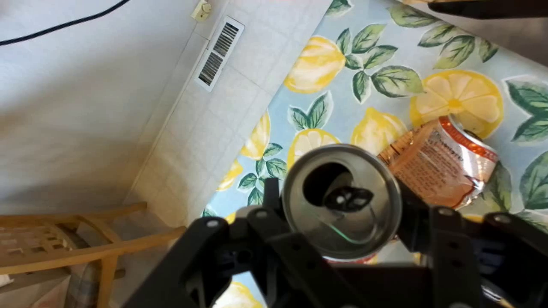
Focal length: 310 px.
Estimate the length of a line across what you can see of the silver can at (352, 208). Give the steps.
Physical size: about 5.2 cm
Edges: (297, 160), (389, 241)
Apparent size = sqrt((389 - 297)^2 + (241 - 160)^2) = 123 px
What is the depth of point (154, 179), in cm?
158.4
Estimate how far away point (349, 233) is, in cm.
13.3
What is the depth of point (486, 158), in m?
0.245
